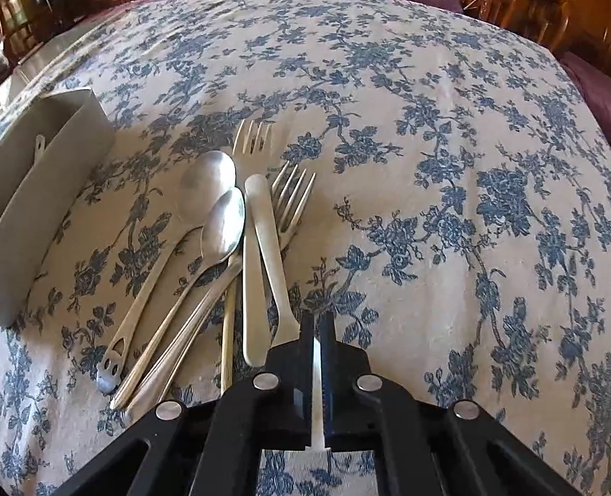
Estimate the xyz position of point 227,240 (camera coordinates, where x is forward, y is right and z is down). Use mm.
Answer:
(168, -43, -4)

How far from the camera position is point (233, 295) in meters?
0.163

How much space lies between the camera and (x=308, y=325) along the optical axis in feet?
0.374

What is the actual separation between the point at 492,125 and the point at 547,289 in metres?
0.159

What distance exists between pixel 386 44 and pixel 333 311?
0.319 metres

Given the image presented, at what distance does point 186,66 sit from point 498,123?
330 mm

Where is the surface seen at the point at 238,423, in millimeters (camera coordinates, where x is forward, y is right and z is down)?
(62, -16, 40)

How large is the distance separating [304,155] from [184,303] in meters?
0.127

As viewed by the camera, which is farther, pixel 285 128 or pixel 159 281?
pixel 285 128

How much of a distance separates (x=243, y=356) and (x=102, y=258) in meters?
0.120

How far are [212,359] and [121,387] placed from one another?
0.192 ft

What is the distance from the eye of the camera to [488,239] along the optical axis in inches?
6.87

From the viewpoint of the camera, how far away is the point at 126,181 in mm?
208

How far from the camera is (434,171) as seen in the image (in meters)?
0.202

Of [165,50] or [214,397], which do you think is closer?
[214,397]

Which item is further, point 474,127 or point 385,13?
point 385,13

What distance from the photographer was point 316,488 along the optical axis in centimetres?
11.4

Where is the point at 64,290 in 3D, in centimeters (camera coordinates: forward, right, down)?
(16.6, -16.9, 3.0)

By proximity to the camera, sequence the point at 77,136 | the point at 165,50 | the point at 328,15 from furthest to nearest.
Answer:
the point at 328,15 > the point at 165,50 > the point at 77,136

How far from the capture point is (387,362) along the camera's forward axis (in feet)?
0.471

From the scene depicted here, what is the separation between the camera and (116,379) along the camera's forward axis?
0.139 meters

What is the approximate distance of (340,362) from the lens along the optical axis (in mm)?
92

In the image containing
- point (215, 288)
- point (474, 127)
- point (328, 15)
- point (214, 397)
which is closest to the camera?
point (214, 397)
